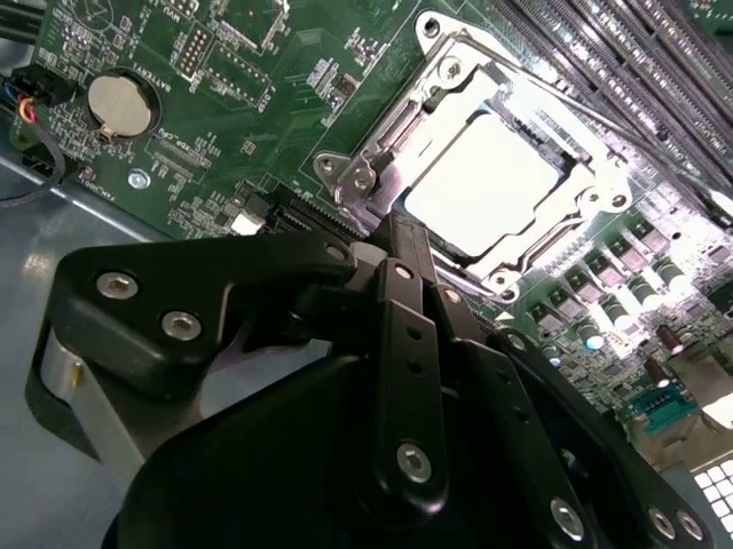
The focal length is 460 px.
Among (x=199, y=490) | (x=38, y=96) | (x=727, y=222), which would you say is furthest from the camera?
(x=727, y=222)

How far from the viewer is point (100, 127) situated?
0.153 metres

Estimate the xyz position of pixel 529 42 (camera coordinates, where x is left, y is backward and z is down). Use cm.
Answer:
(-5.1, -13.9, -7.0)

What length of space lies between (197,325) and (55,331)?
0.073ft

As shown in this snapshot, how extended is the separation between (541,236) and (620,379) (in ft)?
0.342

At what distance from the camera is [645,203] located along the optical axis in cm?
17.1

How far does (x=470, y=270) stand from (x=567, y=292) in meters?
0.046

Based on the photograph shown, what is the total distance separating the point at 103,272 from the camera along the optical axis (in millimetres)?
77

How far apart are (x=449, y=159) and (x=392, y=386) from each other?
0.325 ft

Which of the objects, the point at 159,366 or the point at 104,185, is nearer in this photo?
the point at 159,366

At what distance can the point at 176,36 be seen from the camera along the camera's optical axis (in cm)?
14.1

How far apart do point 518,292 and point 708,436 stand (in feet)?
0.381

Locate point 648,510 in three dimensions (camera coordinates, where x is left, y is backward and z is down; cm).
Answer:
(-5.1, -8.0, 4.3)

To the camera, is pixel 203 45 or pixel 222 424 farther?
pixel 203 45

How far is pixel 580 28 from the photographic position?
13.6cm

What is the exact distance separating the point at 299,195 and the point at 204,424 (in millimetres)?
116

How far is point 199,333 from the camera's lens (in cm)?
7.5

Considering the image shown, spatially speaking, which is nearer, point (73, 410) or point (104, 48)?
point (73, 410)

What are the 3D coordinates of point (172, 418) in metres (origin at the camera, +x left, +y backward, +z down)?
(0.031, -0.071, 0.023)

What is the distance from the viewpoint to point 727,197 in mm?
165

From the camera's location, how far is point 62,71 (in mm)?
148

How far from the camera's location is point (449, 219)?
16.7 cm

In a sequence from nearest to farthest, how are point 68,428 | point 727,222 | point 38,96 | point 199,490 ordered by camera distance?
1. point 199,490
2. point 68,428
3. point 38,96
4. point 727,222
